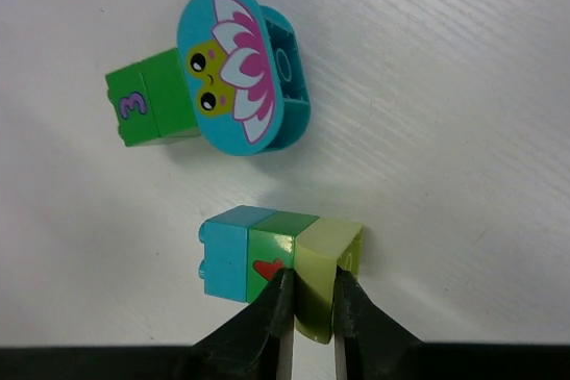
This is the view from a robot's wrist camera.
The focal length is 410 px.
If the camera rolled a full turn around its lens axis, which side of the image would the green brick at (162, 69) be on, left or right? left
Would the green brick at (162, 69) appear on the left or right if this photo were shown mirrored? right
